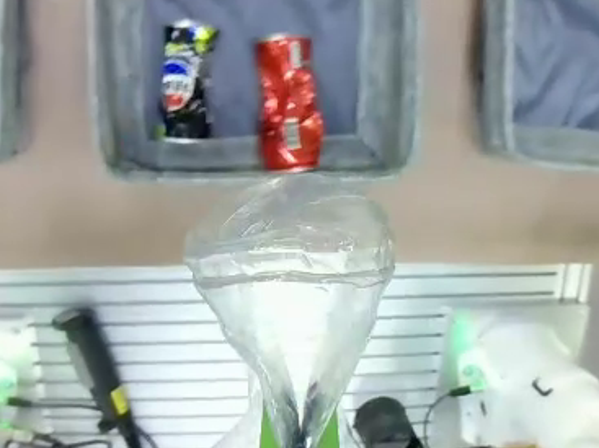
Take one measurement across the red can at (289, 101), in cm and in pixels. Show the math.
Physical size ~ 5.0 cm
Opposite edges: (261, 103), (317, 101)
Apparent size = sqrt((317 - 261)**2 + (103 - 101)**2) = 56 px
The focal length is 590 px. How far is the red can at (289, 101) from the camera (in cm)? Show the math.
Distance = focal length * physical size / apparent size = 590 * 5.0 / 56 = 52.7 cm
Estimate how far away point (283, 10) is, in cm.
52.5
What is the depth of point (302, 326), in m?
0.135
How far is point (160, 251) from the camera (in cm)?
60.6
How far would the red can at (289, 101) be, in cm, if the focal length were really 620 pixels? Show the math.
Distance = focal length * physical size / apparent size = 620 * 5.0 / 56 = 55.4 cm
